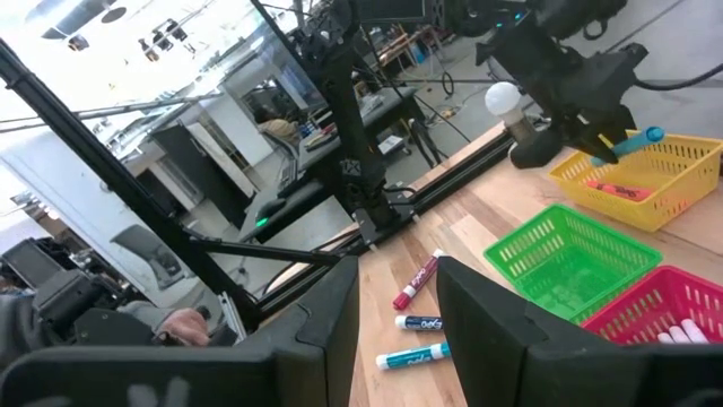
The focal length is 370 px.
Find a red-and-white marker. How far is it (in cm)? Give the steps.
Pixel: (427, 270)
Edge pixels: (396, 308), (442, 252)
Size in the image = √((442 - 396)² + (308 - 252)²) = 72 px
Actual size ≈ 11.9 cm
Distance from the camera = focal length × actual size / size in the image = 370 × 11.9 / 72 = 61.2 cm
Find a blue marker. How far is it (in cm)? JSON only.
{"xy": [408, 357], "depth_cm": 45.4}
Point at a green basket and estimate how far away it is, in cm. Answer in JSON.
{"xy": [571, 261], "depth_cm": 44.2}
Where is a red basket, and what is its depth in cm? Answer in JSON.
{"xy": [671, 295], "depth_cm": 31.0}
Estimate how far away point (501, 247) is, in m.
0.458
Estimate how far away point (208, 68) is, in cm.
388.3
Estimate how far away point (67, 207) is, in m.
3.449
